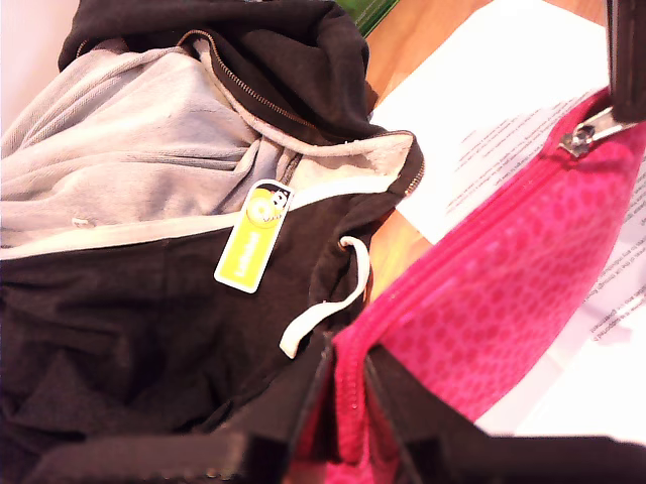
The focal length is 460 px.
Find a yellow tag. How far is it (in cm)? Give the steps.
Location: (252, 239)
Edge pixels: (233, 286), (274, 181)
Span in the image = sqrt((274 - 233)^2 + (286 - 181)^2) = 113 px
True span ≈ 10.0 cm
Depth = focal length * true span / span in the image = 460 * 10.0 / 113 = 40.7 cm
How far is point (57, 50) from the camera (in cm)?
48.2
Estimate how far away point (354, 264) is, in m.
0.337
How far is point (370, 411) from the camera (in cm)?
10.6
